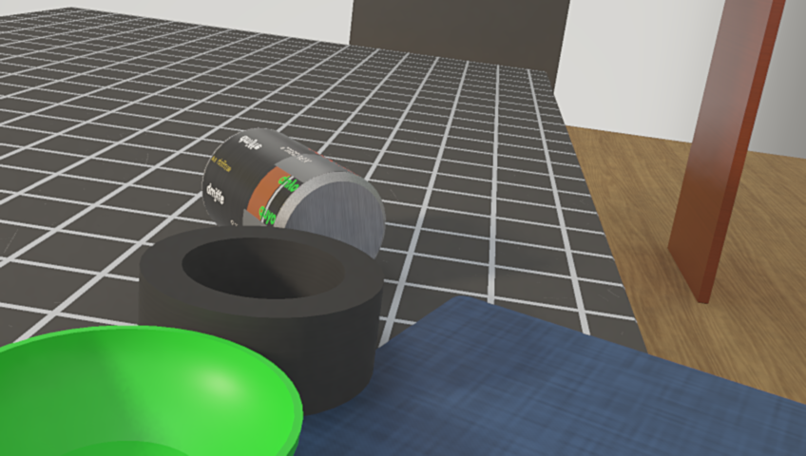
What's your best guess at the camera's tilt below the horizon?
19 degrees
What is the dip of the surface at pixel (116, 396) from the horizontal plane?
43 degrees
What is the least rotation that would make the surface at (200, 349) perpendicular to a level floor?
10 degrees
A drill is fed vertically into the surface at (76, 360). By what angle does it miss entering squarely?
66 degrees
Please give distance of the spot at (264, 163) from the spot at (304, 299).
15.2 cm
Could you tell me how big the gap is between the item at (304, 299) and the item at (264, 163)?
0.8 cm
